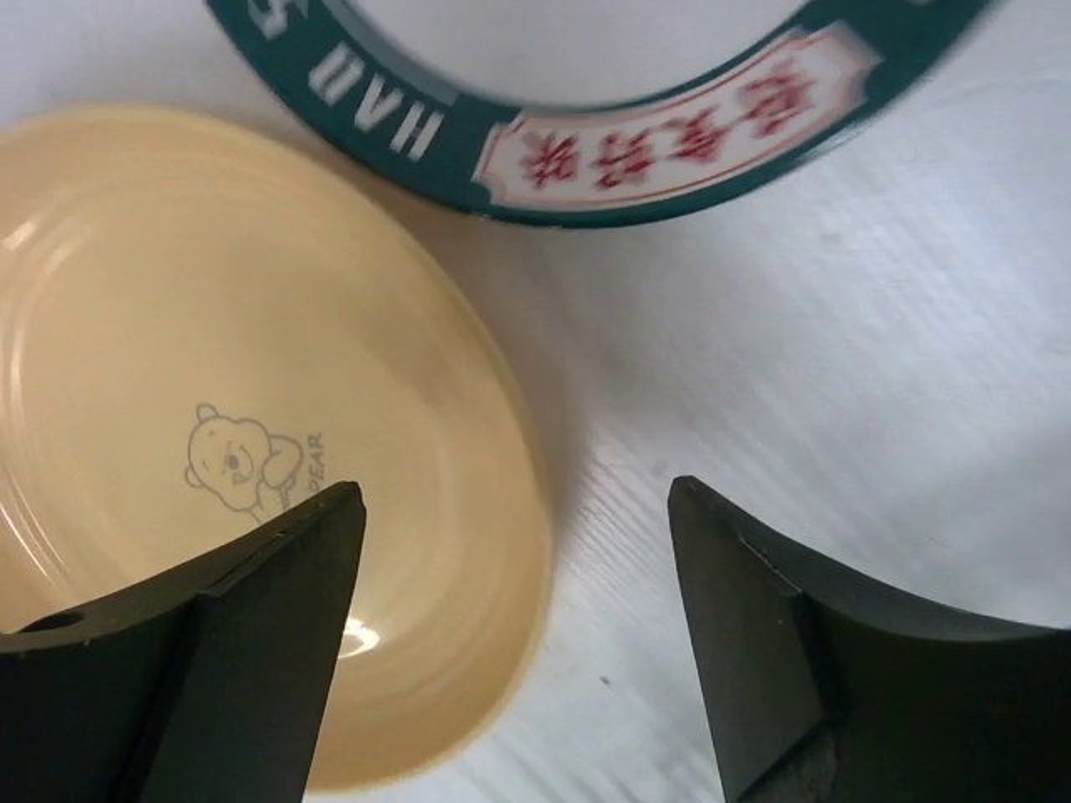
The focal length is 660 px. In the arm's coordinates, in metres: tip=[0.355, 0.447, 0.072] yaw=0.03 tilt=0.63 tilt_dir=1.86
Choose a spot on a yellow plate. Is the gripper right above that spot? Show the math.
Yellow plate: pixel (253, 420)
Spot straight below the gripper: (537, 453)
Offset right in the image: about -0.084 m
Offset up in the image: about 0.006 m
Image right, in the arm's axes = (cos(yaw), sin(yaw)) = (cos(0.03), sin(0.03)) = (1.000, 0.030)
Image up, in the arm's axes = (-sin(yaw), cos(yaw)) = (-0.030, 1.000)
Move = offset right * image right + offset up * image up = -0.084 * (1.000, 0.030) + 0.006 * (-0.030, 1.000) = (-0.084, 0.003) m
Goal = tip + move = (0.355, 0.447) + (-0.084, 0.003) = (0.271, 0.450) m
Distance to move = sqrt((-0.084)^2 + 0.003^2) = 0.084 m
Lined up (within 0.02 m)? 0.084 >= 0.02, so no
